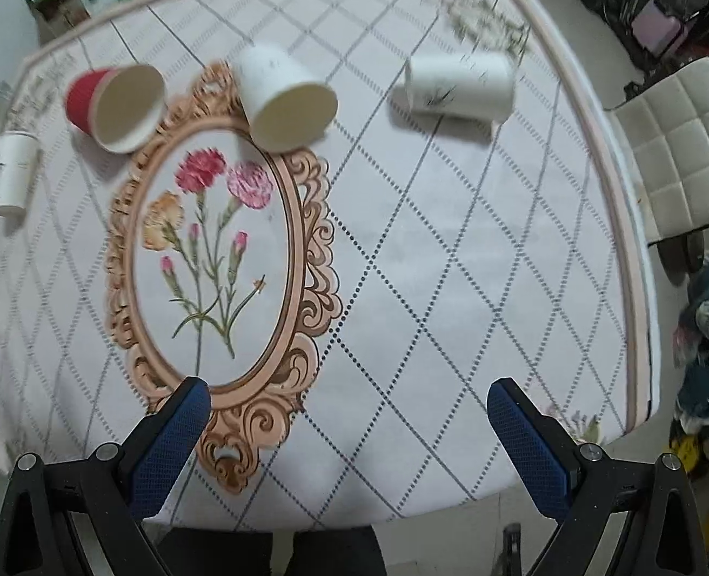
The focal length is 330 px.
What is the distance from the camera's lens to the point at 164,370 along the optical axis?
0.242m

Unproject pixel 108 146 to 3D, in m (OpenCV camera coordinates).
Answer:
(-0.225, -0.130, 0.224)

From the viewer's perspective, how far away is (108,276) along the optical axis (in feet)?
0.808

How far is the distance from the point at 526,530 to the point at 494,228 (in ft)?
4.072

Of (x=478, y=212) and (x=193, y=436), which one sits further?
(x=478, y=212)

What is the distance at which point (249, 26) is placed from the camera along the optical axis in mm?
284

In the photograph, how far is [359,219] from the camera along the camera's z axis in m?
0.267

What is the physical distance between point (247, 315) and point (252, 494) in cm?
15.5

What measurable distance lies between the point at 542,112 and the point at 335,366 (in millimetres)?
348

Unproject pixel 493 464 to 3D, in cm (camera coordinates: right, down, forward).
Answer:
(12.5, 15.8, 25.1)

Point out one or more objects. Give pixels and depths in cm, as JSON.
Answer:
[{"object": "patterned tablecloth", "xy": [460, 269], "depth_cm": 26.8}]

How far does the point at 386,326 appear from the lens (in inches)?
10.18

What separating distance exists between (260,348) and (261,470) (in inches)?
4.11

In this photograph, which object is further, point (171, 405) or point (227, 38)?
point (227, 38)

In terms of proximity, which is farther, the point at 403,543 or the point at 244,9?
the point at 403,543

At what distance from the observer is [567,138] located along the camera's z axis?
29.5cm

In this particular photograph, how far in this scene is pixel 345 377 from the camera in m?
0.252

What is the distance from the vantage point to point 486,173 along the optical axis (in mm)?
280
